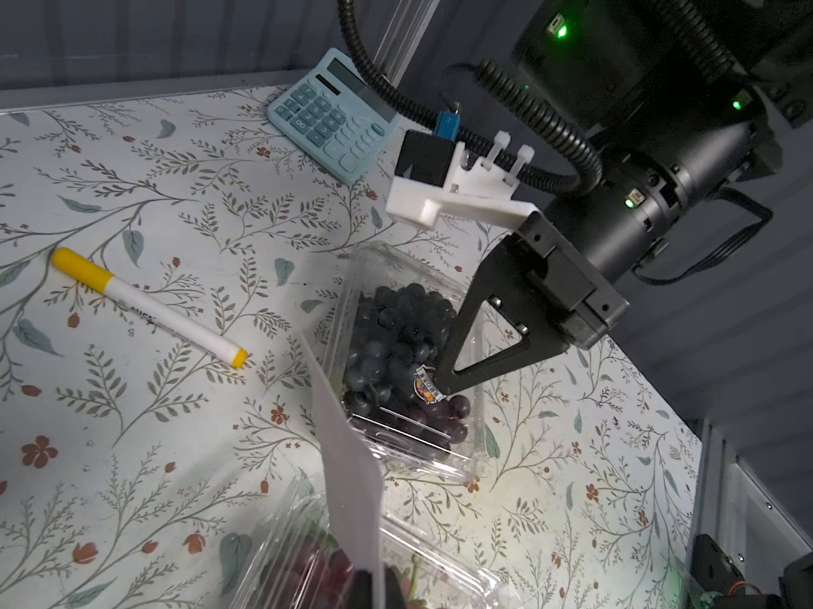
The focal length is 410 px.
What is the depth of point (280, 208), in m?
0.404
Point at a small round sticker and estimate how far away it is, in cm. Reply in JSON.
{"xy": [425, 385], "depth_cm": 27.5}
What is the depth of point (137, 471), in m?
0.250
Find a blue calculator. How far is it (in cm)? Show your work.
Position in the image: (335, 116)
Endpoints: (300, 80), (377, 156)
Size in the image = √((377 - 300)² + (156 - 80)²) = 108 px
Actual size ≈ 12.0 cm
Depth = focal length × actual size / size in the image = 410 × 12.0 / 108 = 45.6 cm
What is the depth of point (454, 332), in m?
0.244
